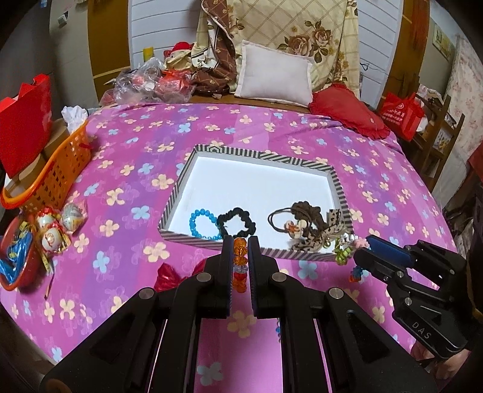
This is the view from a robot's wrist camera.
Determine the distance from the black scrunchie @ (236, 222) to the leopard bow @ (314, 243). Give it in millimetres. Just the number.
136
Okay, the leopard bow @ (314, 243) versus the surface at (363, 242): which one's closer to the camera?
surface at (363, 242)
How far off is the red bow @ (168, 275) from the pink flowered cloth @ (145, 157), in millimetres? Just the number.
317
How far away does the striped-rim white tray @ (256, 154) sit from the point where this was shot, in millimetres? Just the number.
409
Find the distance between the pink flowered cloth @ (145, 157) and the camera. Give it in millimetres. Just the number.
422
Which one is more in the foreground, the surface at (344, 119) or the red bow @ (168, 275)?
red bow @ (168, 275)
